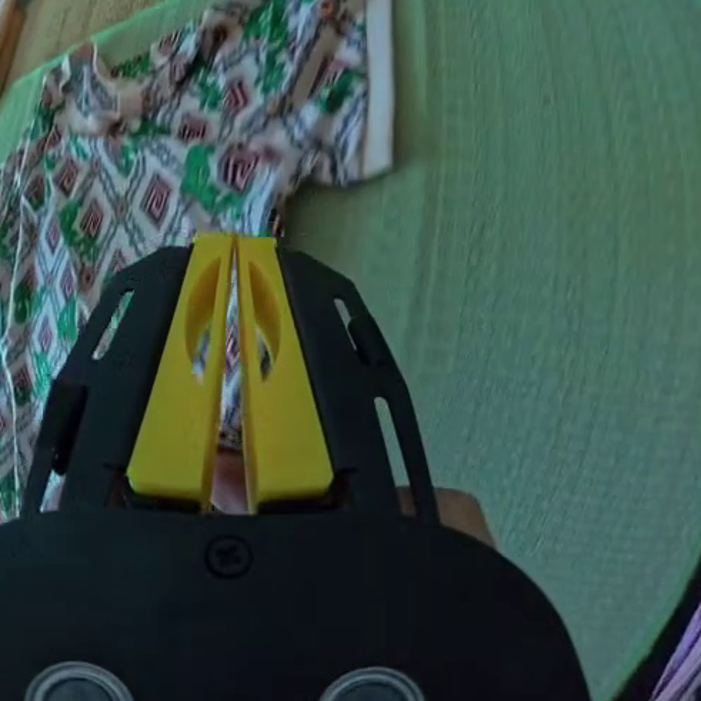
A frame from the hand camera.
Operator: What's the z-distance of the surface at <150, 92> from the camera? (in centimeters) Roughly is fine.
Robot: 33
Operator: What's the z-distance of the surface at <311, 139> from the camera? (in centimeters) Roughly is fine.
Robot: 27
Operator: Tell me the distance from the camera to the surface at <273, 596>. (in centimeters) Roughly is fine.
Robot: 5
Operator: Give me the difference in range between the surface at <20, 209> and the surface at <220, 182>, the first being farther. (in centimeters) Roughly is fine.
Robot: 12
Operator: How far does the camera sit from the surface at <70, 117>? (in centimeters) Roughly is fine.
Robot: 38
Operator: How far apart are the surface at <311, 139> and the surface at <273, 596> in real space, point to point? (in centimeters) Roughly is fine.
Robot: 29
